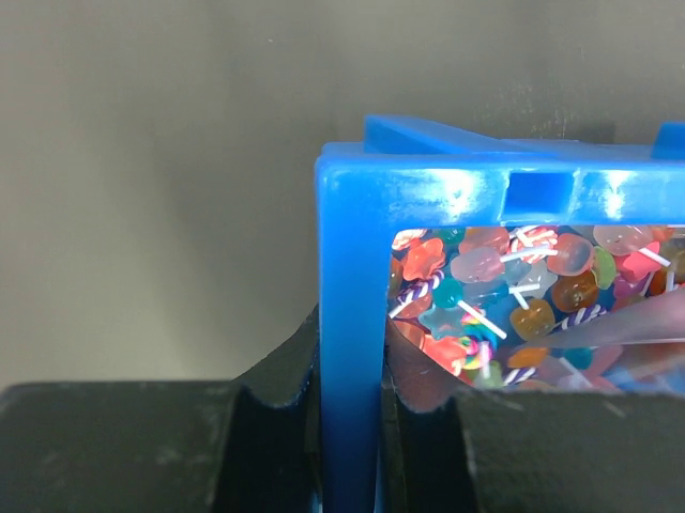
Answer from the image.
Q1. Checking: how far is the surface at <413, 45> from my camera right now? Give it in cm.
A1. Roughly 20.3 centimeters

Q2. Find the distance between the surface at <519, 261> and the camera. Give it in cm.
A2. Roughly 20.4 centimeters

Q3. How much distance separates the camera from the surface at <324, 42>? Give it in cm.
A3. Roughly 20.2 centimeters

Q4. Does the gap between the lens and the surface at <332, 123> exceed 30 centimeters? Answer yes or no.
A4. No

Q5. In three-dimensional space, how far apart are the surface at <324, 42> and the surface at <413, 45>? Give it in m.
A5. Roughly 0.043 meters

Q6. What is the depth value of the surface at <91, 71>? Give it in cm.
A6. Roughly 20.2 centimeters

